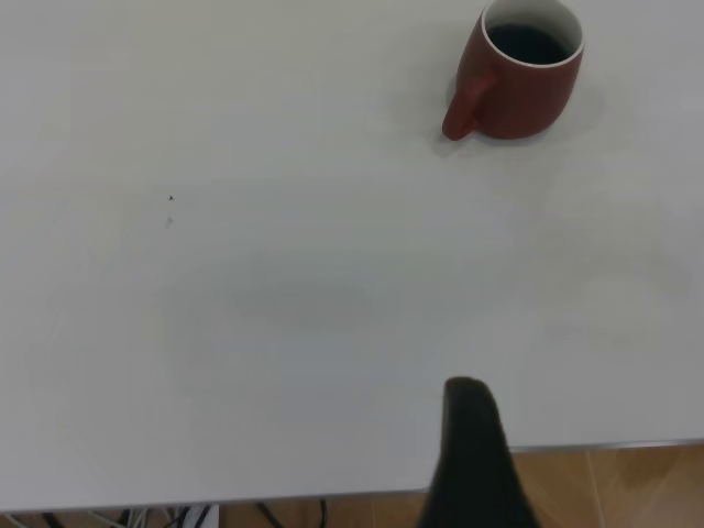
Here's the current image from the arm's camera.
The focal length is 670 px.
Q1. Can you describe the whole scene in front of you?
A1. I'm looking down at a mostly bare white tabletop with a dark red mug of dark liquid near its far side. A blurry black shape, probably part of my gripper, sticks up from the bottom of the view. Beyond the table's near edge there is a brown, wood-look floor and some cables.

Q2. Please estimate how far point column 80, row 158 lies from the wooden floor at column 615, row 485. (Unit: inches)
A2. 48.3

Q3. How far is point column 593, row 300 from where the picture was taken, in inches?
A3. 20.1

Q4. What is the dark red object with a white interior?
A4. A mug

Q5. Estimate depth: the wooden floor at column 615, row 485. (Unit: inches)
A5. 54.2

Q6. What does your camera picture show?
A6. It shows a dark red mug on a white table, with a blurry black shape in the foreground and some floor and cables visible past the table's edge.

